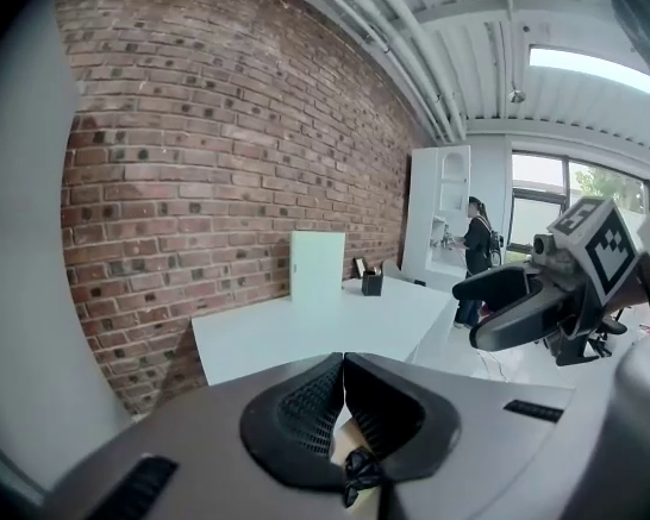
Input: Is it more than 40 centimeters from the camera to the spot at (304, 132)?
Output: yes
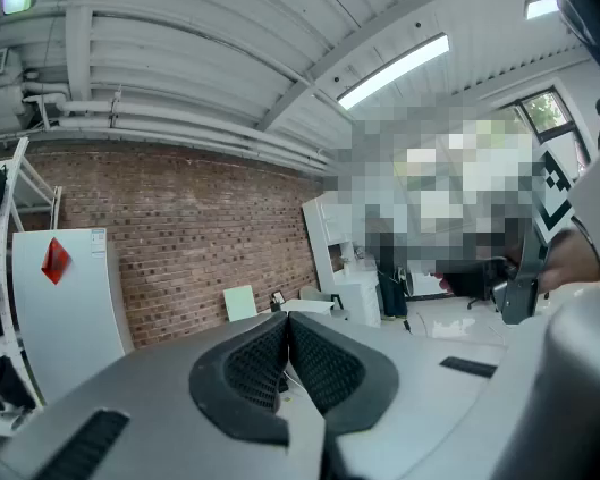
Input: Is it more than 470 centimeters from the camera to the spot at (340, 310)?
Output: no
